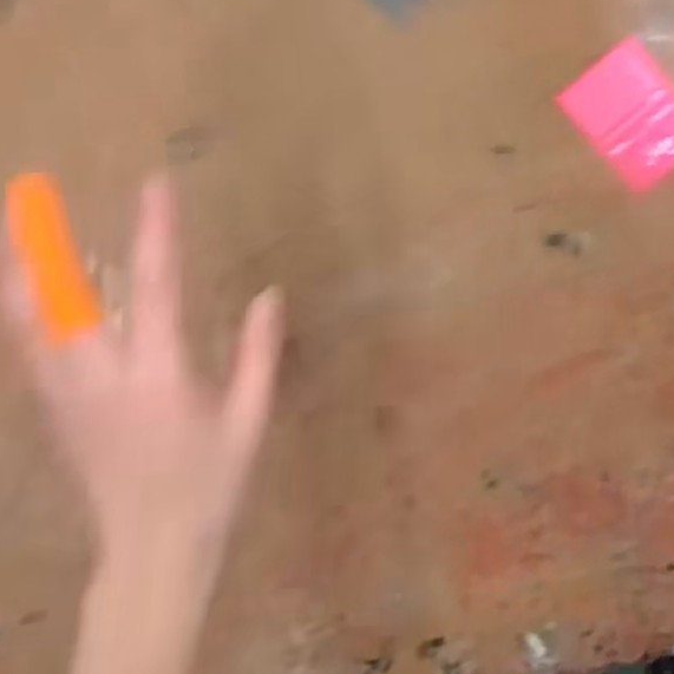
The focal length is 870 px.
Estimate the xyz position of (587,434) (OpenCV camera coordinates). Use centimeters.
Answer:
(14.6, 5.6, 50.1)

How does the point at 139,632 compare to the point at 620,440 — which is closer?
the point at 139,632

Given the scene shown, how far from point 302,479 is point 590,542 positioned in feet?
0.56

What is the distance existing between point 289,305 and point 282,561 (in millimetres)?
152

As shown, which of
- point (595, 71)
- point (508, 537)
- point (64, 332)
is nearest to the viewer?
point (64, 332)

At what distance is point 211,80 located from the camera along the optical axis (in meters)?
0.49

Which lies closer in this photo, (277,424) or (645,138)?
(645,138)

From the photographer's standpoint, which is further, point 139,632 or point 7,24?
point 7,24

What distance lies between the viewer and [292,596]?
550 mm

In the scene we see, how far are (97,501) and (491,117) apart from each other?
0.28 metres

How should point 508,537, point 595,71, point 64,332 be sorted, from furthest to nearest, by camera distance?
point 508,537, point 595,71, point 64,332

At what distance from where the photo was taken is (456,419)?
0.51 m

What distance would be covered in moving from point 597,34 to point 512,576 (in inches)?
12.51

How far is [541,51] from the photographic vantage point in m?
0.46

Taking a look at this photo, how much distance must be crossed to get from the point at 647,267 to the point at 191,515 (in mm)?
275

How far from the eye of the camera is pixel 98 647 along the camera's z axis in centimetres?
38.8

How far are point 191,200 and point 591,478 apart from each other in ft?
0.92

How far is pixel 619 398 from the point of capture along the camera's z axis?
49.5cm

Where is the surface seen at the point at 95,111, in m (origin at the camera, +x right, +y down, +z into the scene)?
(-0.135, -0.129, 0.504)

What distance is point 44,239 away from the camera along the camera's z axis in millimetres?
370

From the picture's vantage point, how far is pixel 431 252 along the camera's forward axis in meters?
0.49

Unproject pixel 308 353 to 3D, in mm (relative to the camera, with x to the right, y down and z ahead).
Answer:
(-15, 8, 525)

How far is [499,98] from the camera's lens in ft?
1.54
